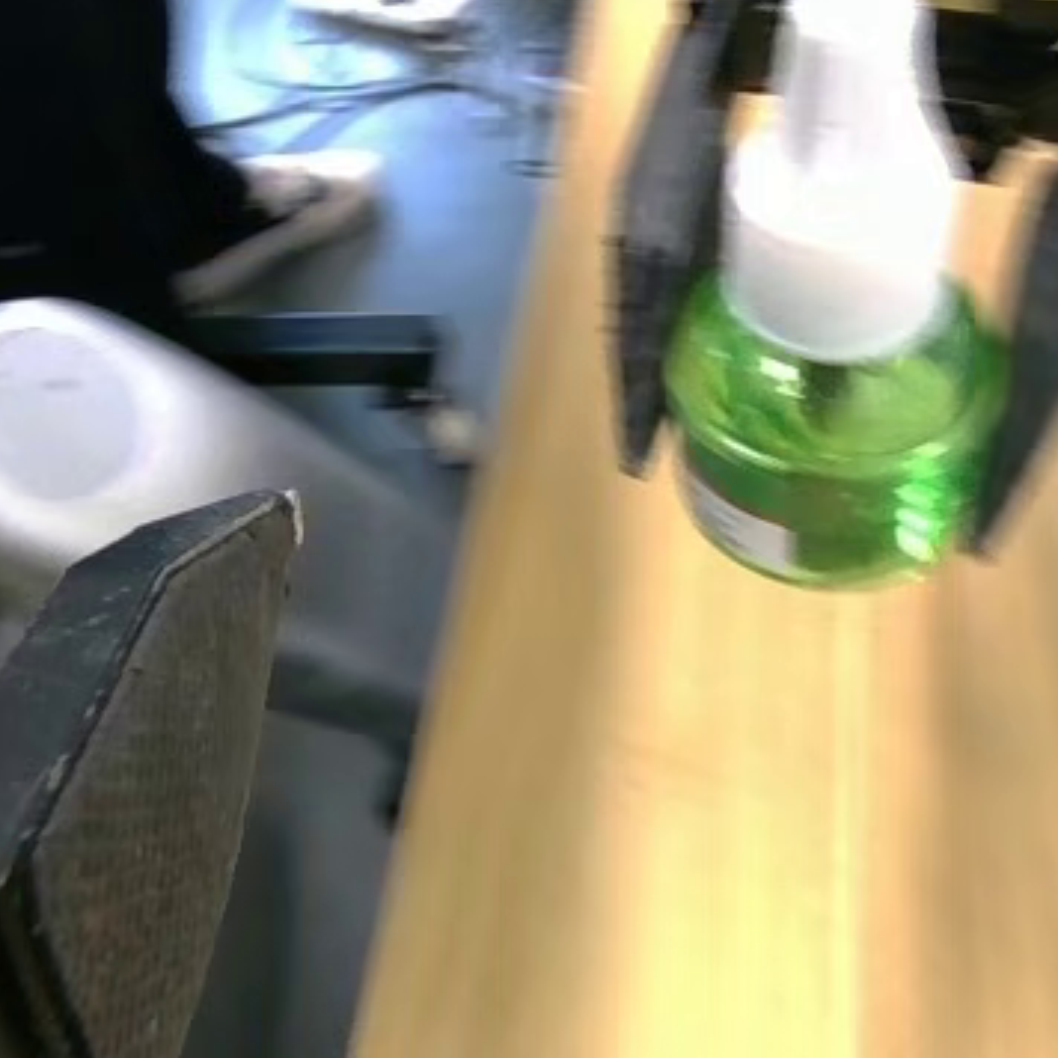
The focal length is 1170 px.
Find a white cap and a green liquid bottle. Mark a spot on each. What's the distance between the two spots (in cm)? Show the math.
White cap: at (842, 191), depth ~ 11.8 cm
Green liquid bottle: at (836, 372), depth ~ 13.4 cm
Gap across the image ~ 1.8 cm
Depth gap = 13.4 - 11.8 = 1.6 cm
Straight-line distance = sqrt(gap across the image**2 + depth gap**2) = sqrt(1.8**2 + 1.6**2) = 2.4 cm
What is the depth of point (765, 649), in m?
0.267
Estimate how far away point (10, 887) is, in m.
0.056
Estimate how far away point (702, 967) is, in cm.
22.8
